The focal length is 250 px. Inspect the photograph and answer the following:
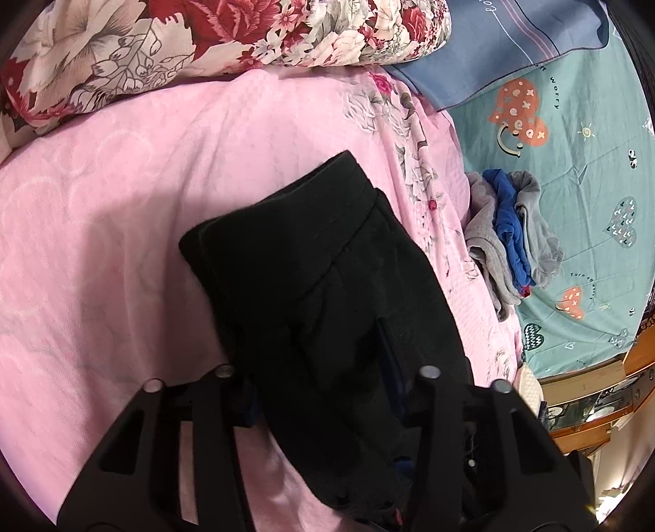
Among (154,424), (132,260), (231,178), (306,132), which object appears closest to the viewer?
(154,424)

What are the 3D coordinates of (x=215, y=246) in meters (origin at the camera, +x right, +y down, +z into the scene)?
(-0.046, -0.006, 0.095)

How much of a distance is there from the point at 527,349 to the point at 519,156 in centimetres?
72.2

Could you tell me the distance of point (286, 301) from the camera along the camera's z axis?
107 millimetres

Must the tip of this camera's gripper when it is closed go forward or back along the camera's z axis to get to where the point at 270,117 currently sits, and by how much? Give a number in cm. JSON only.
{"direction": "forward", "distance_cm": 2.2}

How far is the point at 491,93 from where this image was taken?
1.177ft

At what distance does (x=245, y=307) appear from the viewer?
100mm

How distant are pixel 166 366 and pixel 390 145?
0.282 meters

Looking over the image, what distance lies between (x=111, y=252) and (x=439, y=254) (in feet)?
1.021

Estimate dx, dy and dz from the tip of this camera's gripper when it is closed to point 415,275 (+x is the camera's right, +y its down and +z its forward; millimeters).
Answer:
(65, -24, 46)

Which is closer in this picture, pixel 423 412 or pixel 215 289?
pixel 423 412

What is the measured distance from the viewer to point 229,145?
0.409 feet

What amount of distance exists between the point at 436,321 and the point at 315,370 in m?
0.126

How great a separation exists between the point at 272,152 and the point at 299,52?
87mm

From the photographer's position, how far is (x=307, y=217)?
11.8cm

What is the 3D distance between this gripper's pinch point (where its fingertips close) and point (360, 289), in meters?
0.026

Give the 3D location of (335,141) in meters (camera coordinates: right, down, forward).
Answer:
(0.006, -0.101, 0.197)

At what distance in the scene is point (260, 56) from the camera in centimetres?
12.4

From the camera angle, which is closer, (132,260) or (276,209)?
(132,260)

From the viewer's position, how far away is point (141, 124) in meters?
0.088

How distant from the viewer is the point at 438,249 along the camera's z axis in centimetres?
29.0

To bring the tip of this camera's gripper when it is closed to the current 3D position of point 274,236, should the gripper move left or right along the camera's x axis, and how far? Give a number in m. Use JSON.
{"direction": "left", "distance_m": 0.023}

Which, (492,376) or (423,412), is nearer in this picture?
(423,412)

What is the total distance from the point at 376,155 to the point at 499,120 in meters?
0.398

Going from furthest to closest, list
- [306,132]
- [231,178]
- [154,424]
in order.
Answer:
[306,132] > [231,178] > [154,424]

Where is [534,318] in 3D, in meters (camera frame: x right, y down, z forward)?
(0.689, 0.195, 0.611)

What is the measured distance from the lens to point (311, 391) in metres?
0.105
